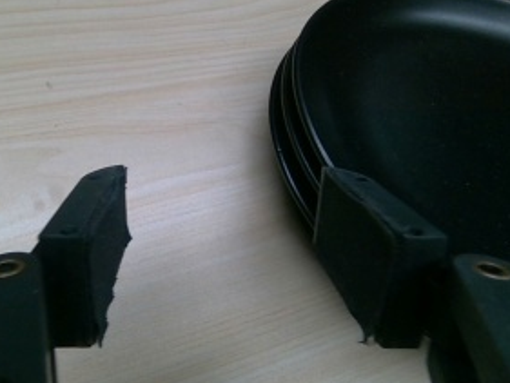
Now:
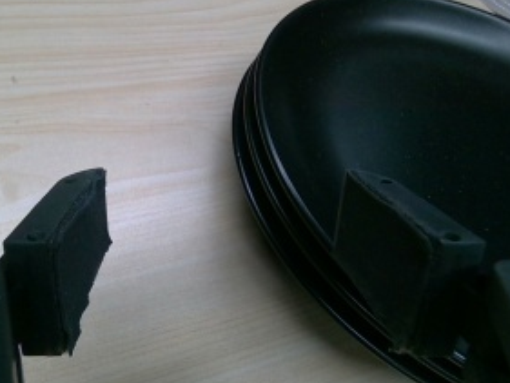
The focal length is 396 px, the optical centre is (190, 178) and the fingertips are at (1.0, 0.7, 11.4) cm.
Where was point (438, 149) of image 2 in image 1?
[469, 137]
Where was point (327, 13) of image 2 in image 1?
[353, 7]
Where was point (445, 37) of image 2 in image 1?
[469, 26]
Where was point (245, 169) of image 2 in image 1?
[287, 162]
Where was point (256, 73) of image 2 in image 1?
[294, 67]
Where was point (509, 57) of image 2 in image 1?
out of view
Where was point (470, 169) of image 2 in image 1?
[502, 156]
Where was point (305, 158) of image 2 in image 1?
[346, 150]
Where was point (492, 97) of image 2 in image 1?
out of view
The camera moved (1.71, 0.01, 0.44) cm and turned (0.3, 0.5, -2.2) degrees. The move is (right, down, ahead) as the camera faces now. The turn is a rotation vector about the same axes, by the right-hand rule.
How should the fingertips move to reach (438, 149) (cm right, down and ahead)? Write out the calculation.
In image 1: (469, 137)
Lens distortion: small
Without the rotation = (469, 137) rotated by (-0.3, -0.5, 2.2) degrees = (465, 150)
Disparity in x = 465 - 438 = 27 px
Pixels from centre = 465 - 190 = 275 px
Depth = (focal length · move right - pixels from centre · move ahead) / disparity = (396 · 1.71 - 275 · 0.44) / 27 = (677.16 - 121) / 27 = 556.16 / 27 = 20.6 cm
Right of the camera = (x - centre x) · depth / focal length = (438 - 190) · 20.6 / 396 = 12.9 cm
Down from the camera = (y - centre y) · depth / focal length = (149 - 178) · 20.6 / 396 = -1.5 cm
Offset = (right, down, depth) - fingertips = (12.9, -1.5, 20.6) - (1.0, 0.7, 11.4) = (11.9, -2.2, 9.2) cm
Would the fingertips close on that exact spot? no
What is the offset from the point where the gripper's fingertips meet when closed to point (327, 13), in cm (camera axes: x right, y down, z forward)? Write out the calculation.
In image 1: (353, 7)
Lens distortion: small
Without the rotation = (353, 7) rotated by (-0.3, -0.5, 2.2) degrees = (355, 16)
Disparity in x = 355 - 327 = 28 px
Pixels from centre = 355 - 190 = 165 px
Depth = (focal length · move right - pixels from centre · move ahead) / disparity = (396 · 1.71 - 165 · 0.44) / 28 = (677.16 - 72.6) / 28 = 604.56 / 28 = 21.6 cm
Right of the camera = (x - centre x) · depth / focal length = (327 - 190) · 21.6 / 396 = 7.5 cm
Down from the camera = (y - centre y) · depth / focal length = (13 - 178) · 21.6 / 396 = -9.0 cm
Offset = (right, down, depth) - fingertips = (7.5, -9.0, 21.6) - (1.0, 0.7, 11.4) = (6.5, -9.7, 10.2) cm
Would the fingertips close on that exact spot? no
